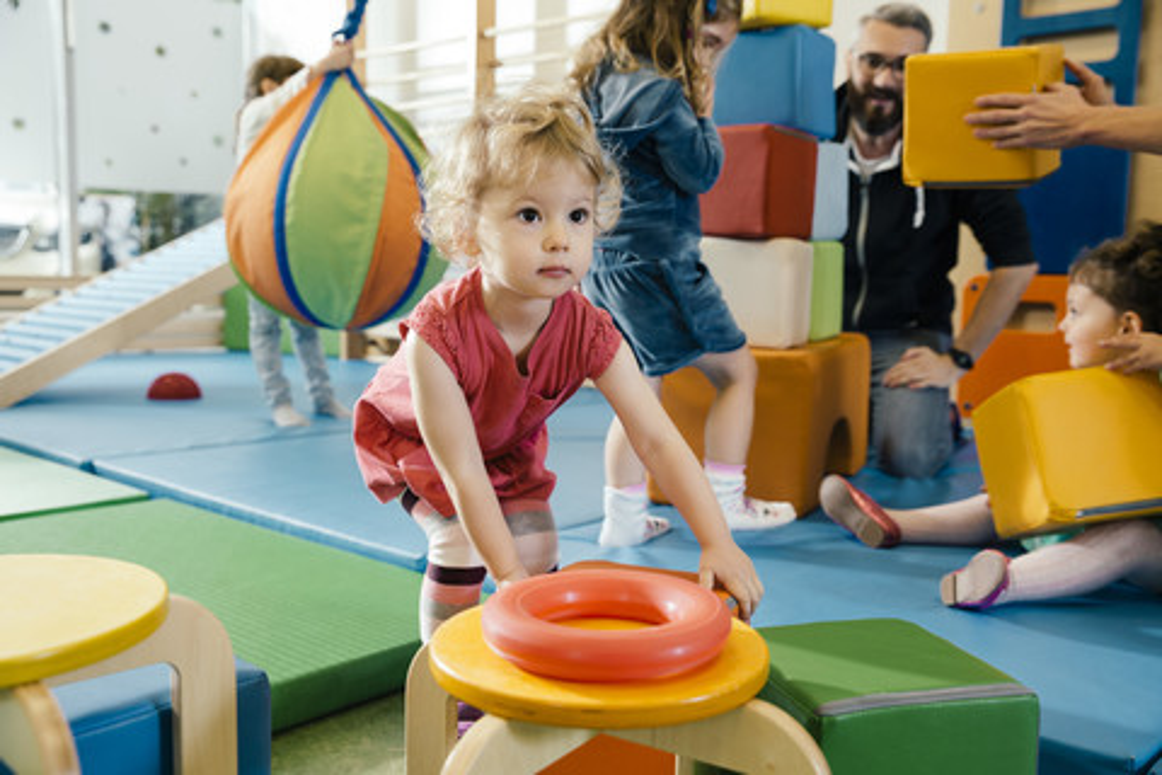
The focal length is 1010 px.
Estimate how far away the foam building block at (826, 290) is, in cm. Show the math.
Edge pixels: (828, 241), (825, 340)
Real size ≈ 20.7 cm
Size in the image = √((828 − 825)² + (340 − 241)²) = 99 px
Depth = focal length × real size ÷ size in the image = 1010 × 20.7 ÷ 99 = 211.2 cm
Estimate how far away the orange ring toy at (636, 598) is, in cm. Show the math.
Edge pixels: (481, 625), (732, 625)
Real size ≈ 16.8 cm
Size in the image = 732 − 481 = 251 px
Depth = focal length × real size ÷ size in the image = 1010 × 16.8 ÷ 251 = 67.6 cm
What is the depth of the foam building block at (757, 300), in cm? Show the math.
Edge pixels: (702, 257), (813, 257)
Real size ≈ 21.3 cm
Size in the image = 813 − 702 = 111 px
Depth = focal length × real size ÷ size in the image = 1010 × 21.3 ÷ 111 = 193.8 cm
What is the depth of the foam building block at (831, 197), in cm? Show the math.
Edge pixels: (835, 142), (828, 241)
Real size ≈ 21.0 cm
Size in the image = √((835 − 828)² + (241 − 142)²) = 99 px
Depth = focal length × real size ÷ size in the image = 1010 × 21.0 ÷ 99 = 214.2 cm
